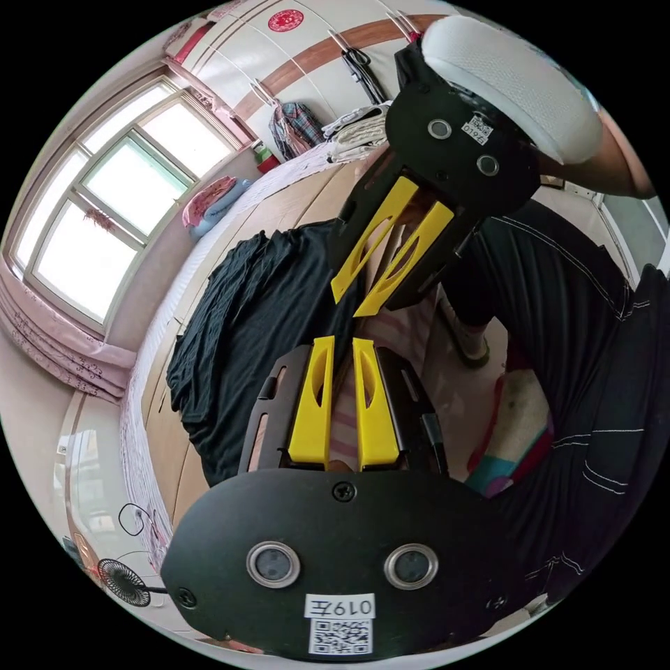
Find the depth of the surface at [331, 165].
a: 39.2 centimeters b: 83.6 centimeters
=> b
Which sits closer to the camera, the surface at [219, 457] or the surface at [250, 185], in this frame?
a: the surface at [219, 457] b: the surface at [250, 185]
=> a
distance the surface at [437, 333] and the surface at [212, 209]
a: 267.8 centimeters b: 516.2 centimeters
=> a
